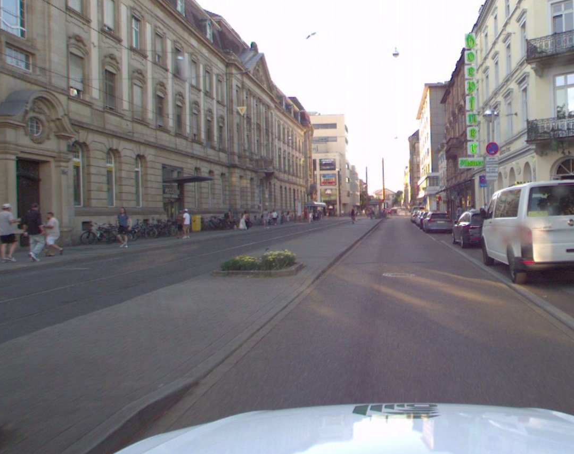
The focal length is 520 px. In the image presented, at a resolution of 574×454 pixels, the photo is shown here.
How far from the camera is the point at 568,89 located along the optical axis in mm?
22460

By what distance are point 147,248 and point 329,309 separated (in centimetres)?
1675

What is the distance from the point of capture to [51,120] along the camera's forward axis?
1045 inches

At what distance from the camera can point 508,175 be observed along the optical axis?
3004 cm

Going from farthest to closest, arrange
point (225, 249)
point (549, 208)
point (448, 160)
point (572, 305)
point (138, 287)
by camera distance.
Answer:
point (448, 160) → point (225, 249) → point (549, 208) → point (138, 287) → point (572, 305)

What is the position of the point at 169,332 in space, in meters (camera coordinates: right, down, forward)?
(-1.34, 1.26, 6.72)

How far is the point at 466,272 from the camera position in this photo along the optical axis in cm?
1113

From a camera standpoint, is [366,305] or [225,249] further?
[225,249]

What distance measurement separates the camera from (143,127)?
3748 centimetres

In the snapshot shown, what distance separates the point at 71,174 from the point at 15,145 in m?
4.56

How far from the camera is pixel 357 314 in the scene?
7267 millimetres

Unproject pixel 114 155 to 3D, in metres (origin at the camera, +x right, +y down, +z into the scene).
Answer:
(-10.18, -4.39, 34.62)

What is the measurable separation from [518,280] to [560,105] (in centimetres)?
2233

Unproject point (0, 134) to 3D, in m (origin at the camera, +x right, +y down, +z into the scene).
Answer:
(-11.21, -3.76, 23.59)

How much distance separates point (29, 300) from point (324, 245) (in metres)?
11.1

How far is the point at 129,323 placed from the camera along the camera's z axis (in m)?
7.25

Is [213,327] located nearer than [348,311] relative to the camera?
Yes

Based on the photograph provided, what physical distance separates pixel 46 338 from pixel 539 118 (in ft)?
77.2

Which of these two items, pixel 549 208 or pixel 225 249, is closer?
pixel 549 208

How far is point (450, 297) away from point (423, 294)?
1.76 ft

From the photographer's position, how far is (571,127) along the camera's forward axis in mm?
21488

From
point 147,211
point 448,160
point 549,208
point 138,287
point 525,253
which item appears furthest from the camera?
point 448,160

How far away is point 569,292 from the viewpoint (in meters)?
7.89
